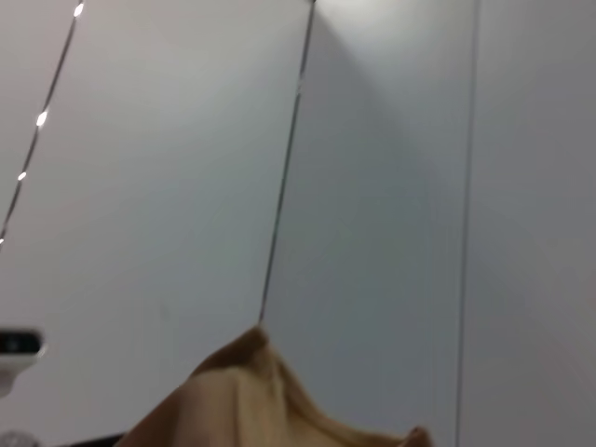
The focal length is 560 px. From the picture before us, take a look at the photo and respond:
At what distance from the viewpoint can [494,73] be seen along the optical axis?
0.70 m

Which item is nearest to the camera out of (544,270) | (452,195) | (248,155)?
(544,270)

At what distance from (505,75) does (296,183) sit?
0.40 m

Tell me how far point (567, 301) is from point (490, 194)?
0.16 meters

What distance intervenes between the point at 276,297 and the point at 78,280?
0.980 feet

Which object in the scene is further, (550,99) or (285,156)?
(285,156)

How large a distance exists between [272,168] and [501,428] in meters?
0.58

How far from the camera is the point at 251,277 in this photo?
91.9cm

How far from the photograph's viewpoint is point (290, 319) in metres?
0.86

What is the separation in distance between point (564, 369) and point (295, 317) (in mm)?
423

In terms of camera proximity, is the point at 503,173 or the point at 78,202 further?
the point at 78,202

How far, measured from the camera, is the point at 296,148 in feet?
3.31

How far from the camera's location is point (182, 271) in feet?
2.79

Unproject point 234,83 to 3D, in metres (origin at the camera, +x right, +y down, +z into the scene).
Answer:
(-0.120, -0.243, 0.969)

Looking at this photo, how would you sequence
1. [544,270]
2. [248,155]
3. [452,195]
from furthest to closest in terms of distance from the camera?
[248,155]
[452,195]
[544,270]

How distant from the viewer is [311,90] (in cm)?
104.0

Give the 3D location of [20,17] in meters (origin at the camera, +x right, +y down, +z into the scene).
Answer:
(-0.383, -0.281, 0.768)

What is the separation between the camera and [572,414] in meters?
0.49

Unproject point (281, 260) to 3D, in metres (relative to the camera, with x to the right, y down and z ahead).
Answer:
(-0.037, 0.058, 0.928)

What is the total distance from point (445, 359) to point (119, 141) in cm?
54.1

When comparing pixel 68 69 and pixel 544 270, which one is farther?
pixel 68 69

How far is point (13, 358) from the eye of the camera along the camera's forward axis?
350 mm

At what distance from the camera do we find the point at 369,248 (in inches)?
30.42
